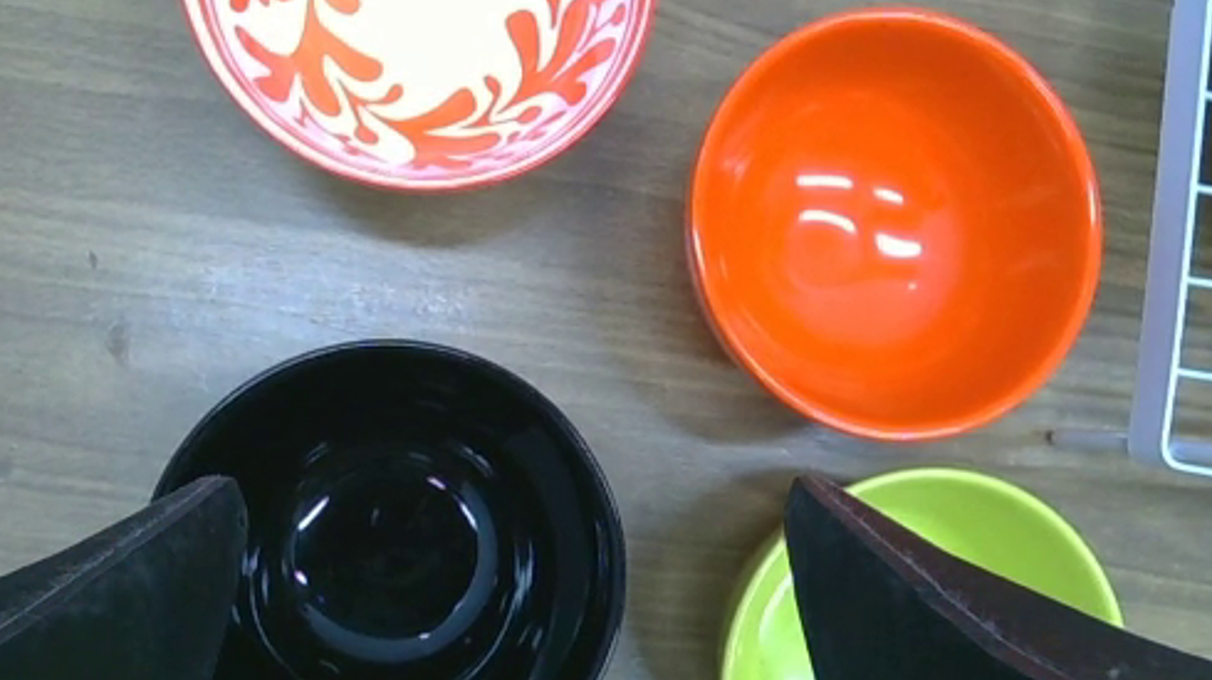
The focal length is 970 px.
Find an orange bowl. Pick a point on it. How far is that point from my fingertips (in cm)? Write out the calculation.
Where the fingertips would meet: at (511, 502), depth ≈ 14.9 cm
Orange bowl: at (896, 201), depth ≈ 27.7 cm
Ahead = object depth - fingertip depth = 27.7 - 14.9 = 12.8 cm
Right of the fingertips ≈ 10.5 cm
Down from the fingertips ≈ -7.0 cm
Distance = √(ahead² + right² + down²) = √(12.8² + 10.5² + (-7.0)²) = 18.0 cm
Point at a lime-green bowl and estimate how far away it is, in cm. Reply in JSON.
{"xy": [988, 522], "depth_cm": 26.8}
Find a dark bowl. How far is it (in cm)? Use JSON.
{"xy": [429, 604], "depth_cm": 26.6}
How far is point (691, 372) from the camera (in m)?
0.297
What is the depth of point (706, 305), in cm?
24.3
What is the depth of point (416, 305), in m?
0.286
